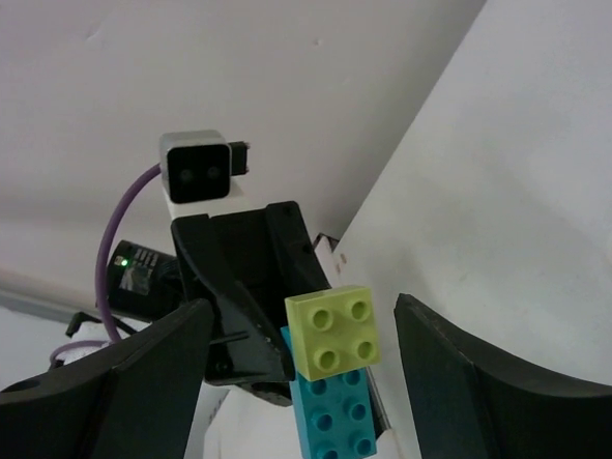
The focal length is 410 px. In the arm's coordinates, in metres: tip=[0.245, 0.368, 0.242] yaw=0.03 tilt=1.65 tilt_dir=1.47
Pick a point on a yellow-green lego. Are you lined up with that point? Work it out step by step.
Yellow-green lego: at (333, 332)
Going straight down, the gripper lands at: (345, 321)
Offset right in the picture ≈ -0.008 m
Offset up in the picture ≈ -0.001 m
Picture right, in the arm's axes = (cos(yaw), sin(yaw)) = (cos(0.03), sin(0.03)) = (1.000, 0.030)
Picture up, in the arm's axes = (-sin(yaw), cos(yaw)) = (-0.030, 1.000)
Move = offset right × picture right + offset up × picture up = -0.008 × (1.000, 0.030) + (-0.001) × (-0.030, 1.000) = (-0.008, -0.001) m
Goal = tip + move = (0.245, 0.368) + (-0.008, -0.001) = (0.237, 0.367) m
Length of the move = √((-0.008)² + (-0.001)²) = 0.008 m
Lined up (within 0.02 m)? 0.008 < 0.02, so yes
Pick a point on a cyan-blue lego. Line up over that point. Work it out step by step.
Cyan-blue lego: at (338, 420)
Going straight down, the gripper lands at: (345, 321)
Offset right in the picture ≈ -0.044 m
Offset up in the picture ≈ -0.015 m
Picture right, in the arm's axes = (cos(yaw), sin(yaw)) = (cos(0.03), sin(0.03)) = (1.000, 0.030)
Picture up, in the arm's axes = (-sin(yaw), cos(yaw)) = (-0.030, 1.000)
Move = offset right × picture right + offset up × picture up = -0.044 × (1.000, 0.030) + (-0.015) × (-0.030, 1.000) = (-0.044, -0.016) m
Goal = tip + move = (0.245, 0.368) + (-0.044, -0.016) = (0.201, 0.352) m
Length of the move = √((-0.044)² + (-0.016)²) = 0.047 m
Lined up before moving (within 0.02 m)? 0.047 ≥ 0.02, so no
